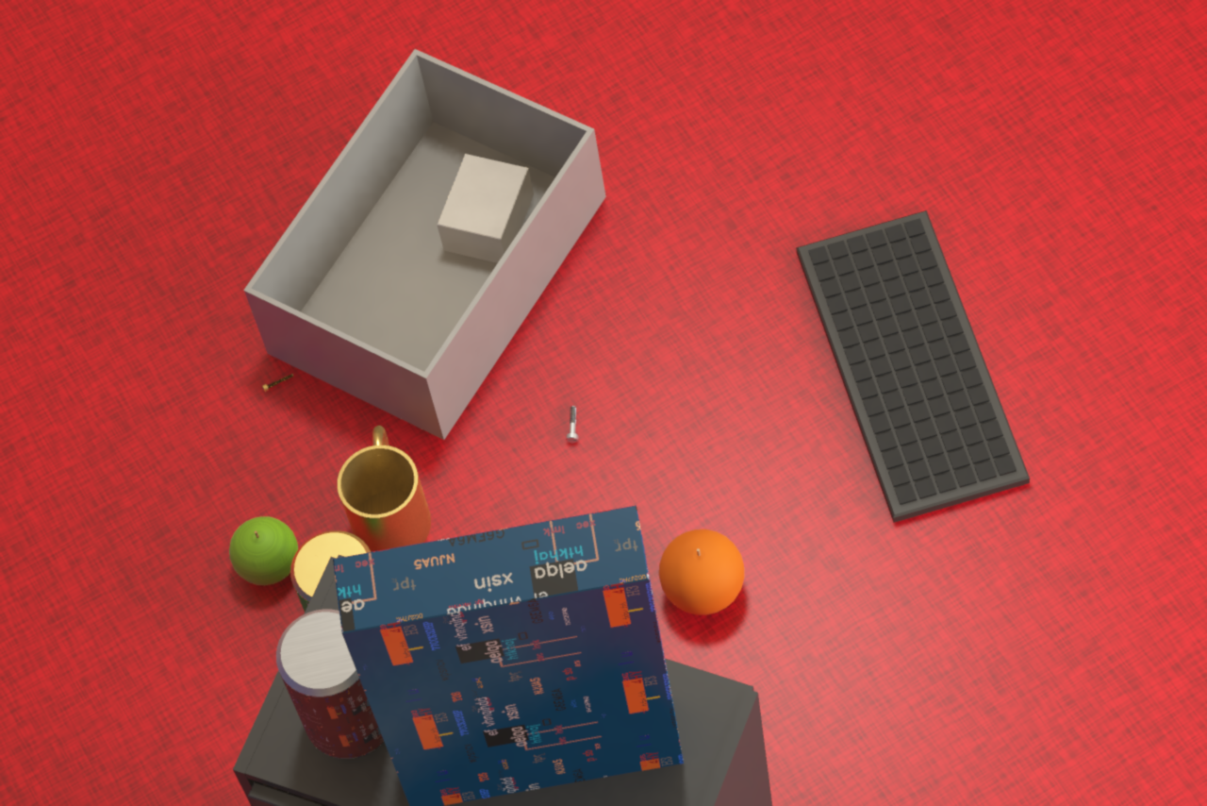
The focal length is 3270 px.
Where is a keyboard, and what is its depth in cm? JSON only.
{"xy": [912, 366], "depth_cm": 303.6}
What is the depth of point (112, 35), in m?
3.317
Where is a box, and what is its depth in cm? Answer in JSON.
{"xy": [512, 657], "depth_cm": 213.2}
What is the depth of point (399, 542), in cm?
297.9
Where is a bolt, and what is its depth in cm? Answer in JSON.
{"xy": [572, 426], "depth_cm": 304.5}
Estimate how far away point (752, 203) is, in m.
3.152
